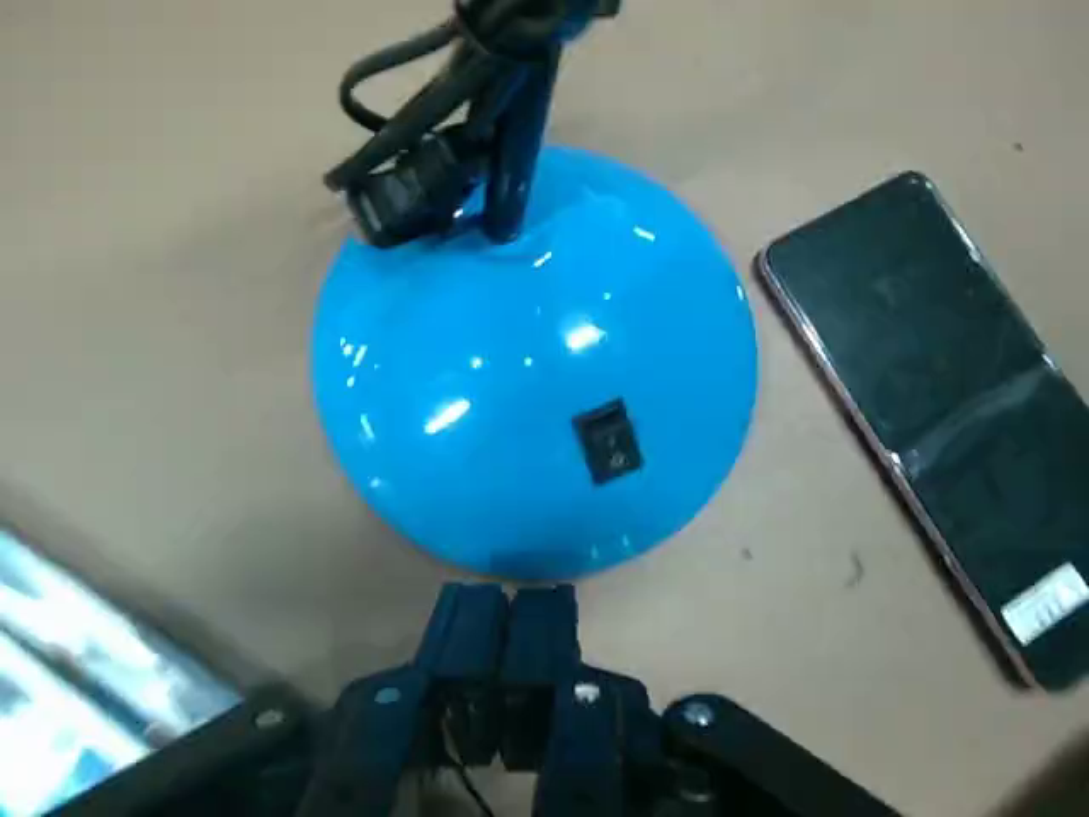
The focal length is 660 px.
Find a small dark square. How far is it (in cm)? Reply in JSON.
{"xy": [606, 434], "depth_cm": 17.4}
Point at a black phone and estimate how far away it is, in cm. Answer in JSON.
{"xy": [936, 365], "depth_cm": 22.1}
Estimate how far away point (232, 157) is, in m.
0.214
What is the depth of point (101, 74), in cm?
21.4
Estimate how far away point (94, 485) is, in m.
0.191
